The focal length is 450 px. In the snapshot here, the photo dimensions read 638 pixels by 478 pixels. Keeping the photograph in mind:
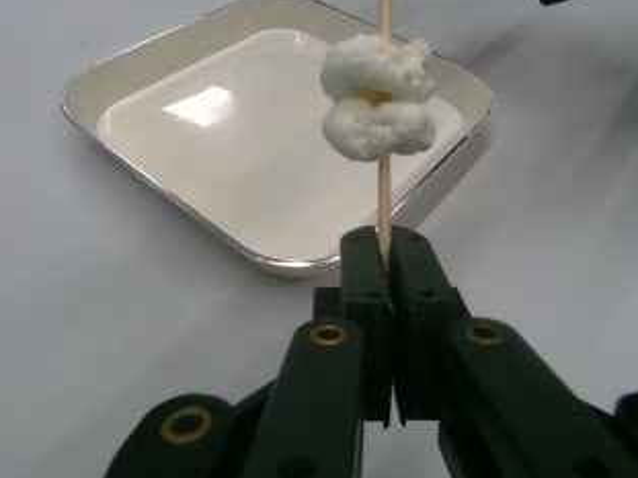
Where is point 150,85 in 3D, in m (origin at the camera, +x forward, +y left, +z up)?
(0.221, 0.082, 0.076)

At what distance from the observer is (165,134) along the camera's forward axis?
201 mm

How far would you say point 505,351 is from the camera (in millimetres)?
64

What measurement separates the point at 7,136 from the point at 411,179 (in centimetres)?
17.7

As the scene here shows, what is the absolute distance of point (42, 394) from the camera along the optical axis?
132 mm

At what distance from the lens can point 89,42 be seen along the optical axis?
0.247 metres

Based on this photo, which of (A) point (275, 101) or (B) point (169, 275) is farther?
(A) point (275, 101)

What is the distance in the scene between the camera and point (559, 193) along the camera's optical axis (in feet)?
0.635

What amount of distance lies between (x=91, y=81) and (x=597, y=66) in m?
0.280

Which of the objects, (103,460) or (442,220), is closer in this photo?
(103,460)

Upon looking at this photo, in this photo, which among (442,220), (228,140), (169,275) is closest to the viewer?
(169,275)

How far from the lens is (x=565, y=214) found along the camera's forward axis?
18.6cm

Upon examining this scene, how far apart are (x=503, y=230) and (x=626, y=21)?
24.2 centimetres

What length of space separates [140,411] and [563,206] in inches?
7.09

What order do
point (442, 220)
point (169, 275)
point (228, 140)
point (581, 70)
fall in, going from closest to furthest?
1. point (169, 275)
2. point (442, 220)
3. point (228, 140)
4. point (581, 70)

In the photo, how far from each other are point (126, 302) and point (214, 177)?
0.063 meters

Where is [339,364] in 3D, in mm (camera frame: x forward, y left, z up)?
(64, -3, -18)

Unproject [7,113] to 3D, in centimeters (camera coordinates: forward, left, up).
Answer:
(20.7, 14.2, 5.7)

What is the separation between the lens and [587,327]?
6.03 inches

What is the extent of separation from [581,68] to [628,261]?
147mm

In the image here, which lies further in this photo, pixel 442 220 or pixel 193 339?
pixel 442 220

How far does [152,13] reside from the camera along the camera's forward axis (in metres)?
0.271

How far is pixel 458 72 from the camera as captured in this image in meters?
0.218
